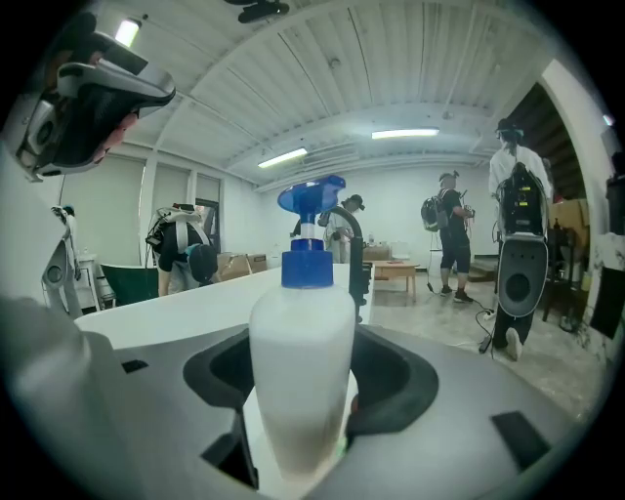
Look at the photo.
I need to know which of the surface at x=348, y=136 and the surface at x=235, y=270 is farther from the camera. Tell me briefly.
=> It would be the surface at x=348, y=136.
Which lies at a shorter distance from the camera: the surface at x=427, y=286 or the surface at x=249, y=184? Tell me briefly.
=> Looks like the surface at x=427, y=286.
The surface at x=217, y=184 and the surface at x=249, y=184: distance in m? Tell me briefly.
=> ~0.98 meters
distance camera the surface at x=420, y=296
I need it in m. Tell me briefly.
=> Close to 1.69 meters.
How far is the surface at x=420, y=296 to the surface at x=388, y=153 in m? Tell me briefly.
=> Approximately 3.19 meters.
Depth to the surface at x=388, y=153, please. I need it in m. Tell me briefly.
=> 2.88 meters.
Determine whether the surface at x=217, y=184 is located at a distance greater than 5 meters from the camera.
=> no
